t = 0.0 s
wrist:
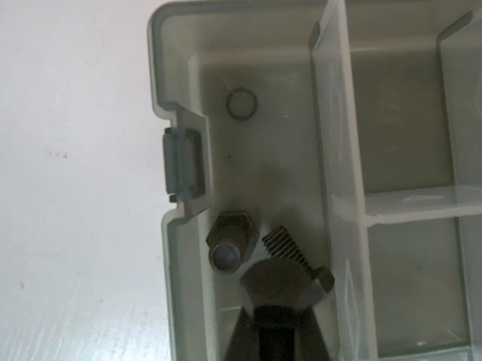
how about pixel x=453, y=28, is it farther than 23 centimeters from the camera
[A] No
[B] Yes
A

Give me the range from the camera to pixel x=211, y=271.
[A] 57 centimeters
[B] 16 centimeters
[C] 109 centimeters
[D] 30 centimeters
B

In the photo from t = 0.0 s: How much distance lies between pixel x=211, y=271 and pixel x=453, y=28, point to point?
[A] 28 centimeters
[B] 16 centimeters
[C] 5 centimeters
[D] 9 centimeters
B

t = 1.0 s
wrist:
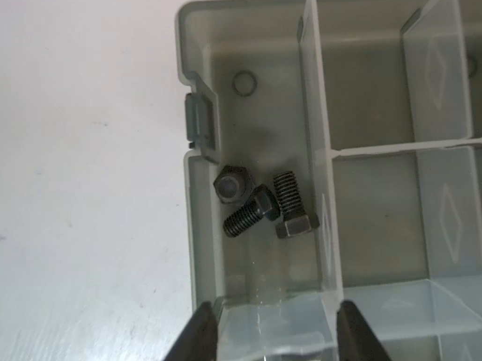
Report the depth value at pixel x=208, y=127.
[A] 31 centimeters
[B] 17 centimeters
B

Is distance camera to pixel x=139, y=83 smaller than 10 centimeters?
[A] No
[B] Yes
A

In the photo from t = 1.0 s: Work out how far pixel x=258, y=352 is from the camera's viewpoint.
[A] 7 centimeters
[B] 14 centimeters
B

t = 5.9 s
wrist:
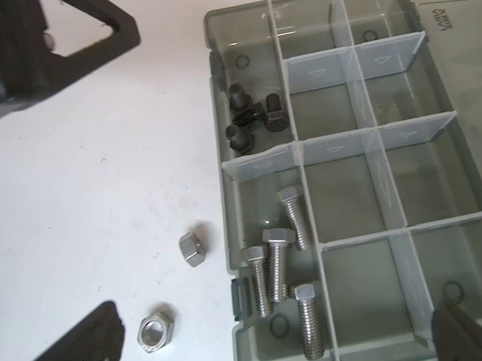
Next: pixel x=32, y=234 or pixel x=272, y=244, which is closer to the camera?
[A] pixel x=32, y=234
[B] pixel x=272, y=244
B

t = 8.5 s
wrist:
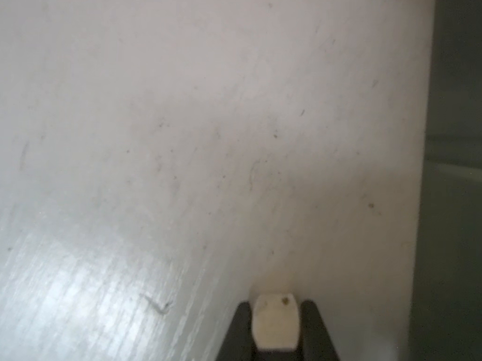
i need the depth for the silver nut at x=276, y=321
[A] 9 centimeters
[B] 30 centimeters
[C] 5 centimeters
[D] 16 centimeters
A

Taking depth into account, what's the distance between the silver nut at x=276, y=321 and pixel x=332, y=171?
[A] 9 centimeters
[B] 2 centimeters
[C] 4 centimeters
C

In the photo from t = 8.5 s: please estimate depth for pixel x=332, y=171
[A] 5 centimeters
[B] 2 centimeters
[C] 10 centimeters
C

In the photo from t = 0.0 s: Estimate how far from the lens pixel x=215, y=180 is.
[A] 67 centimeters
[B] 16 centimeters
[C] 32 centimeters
B

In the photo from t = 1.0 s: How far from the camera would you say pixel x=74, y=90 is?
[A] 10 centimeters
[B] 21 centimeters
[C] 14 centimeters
B

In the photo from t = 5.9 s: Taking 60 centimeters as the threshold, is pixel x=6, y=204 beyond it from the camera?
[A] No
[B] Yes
A

